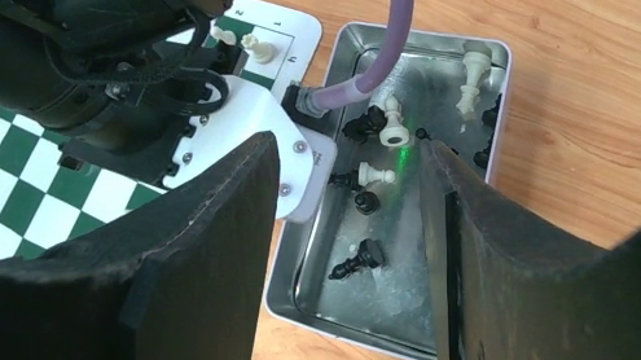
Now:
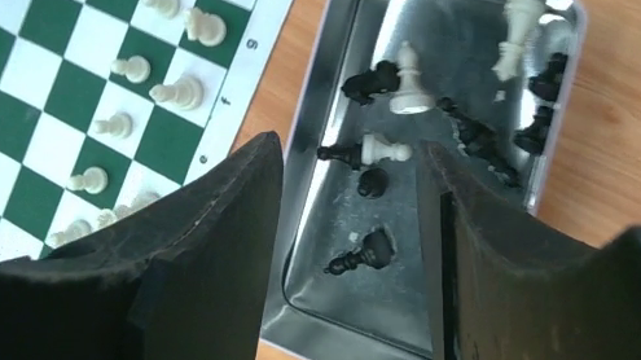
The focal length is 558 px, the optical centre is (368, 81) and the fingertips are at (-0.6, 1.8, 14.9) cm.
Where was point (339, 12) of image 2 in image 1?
[338, 73]
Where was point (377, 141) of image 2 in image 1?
[370, 167]
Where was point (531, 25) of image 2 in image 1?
[482, 73]
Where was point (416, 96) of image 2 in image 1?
[400, 130]
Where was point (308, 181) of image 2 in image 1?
[315, 206]
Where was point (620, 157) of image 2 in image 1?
[558, 169]
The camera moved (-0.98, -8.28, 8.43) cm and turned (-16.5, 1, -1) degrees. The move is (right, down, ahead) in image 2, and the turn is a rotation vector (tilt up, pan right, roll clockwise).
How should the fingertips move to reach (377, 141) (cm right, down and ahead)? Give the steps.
In image 1: (370, 167)
Lens distortion: small
Without the rotation = (370, 167) rotated by (16.5, -1, 1) degrees = (360, 5)
Parallax in y = 5 − 141 = -136 px
Pixels from centre = 5 − 81 = -76 px
Depth = (focal length × move down − pixels from centre × move ahead) ÷ parallax = (558 × (-8.28) − (-76) × 8.43) ÷ (-136) = (-4620.24 − (-640.68)) ÷ (-136) = -3979.56 ÷ (-136) = 29.3 cm
Right of the camera = (x − centre x) × depth ÷ focal length = (377 − 368) × 29.3 ÷ 558 = 0.5 cm
Down from the camera = (y − centre y) × depth ÷ focal length = (141 − 81) × 29.3 ÷ 558 = 3.2 cm
Offset = (right, down, depth) − fingertips = (0.5, 3.2, 29.3) − (-0.6, 1.8, 14.9) = (1.1, 1.4, 14.4) cm
Would the fingertips close on that exact spot? no
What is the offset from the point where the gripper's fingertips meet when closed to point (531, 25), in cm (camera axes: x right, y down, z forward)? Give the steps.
In image 1: (482, 73)
Lens distortion: small
Without the rotation = (482, 73) rotated by (16.5, -1, 1) degrees = (478, -91)
Parallax in y = -91 − 25 = -116 px
Pixels from centre = -91 − 81 = -172 px
Depth = (focal length × move down − pixels from centre × move ahead) ÷ parallax = (558 × (-8.28) − (-172) × 8.43) ÷ (-116) = (-4620.24 − (-1449.96)) ÷ (-116) = -3170.28 ÷ (-116) = 27.3 cm
Right of the camera = (x − centre x) × depth ÷ focal length = (531 − 368) × 27.3 ÷ 558 = 8.0 cm
Down from the camera = (y − centre y) × depth ÷ focal length = (25 − 81) × 27.3 ÷ 558 = -2.7 cm
Offset = (right, down, depth) − fingertips = (8.0, -2.7, 27.3) − (-0.6, 1.8, 14.9) = (8.6, -4.5, 12.4) cm
Would the fingertips close on that exact spot? no
